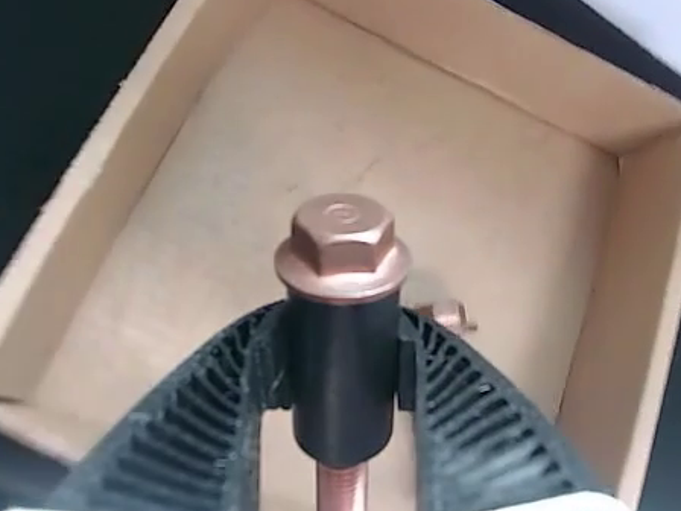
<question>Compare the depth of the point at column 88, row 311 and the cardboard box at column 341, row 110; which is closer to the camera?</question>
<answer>the point at column 88, row 311</answer>
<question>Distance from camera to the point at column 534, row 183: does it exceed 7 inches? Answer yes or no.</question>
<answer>yes</answer>
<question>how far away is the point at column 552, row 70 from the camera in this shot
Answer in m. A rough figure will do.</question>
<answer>0.22 metres</answer>
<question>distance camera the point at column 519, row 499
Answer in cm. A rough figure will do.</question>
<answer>9 centimetres</answer>
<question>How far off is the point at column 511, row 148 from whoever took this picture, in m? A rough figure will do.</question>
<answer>0.24 metres</answer>
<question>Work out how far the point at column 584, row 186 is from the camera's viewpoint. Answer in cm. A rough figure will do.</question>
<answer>24 centimetres</answer>
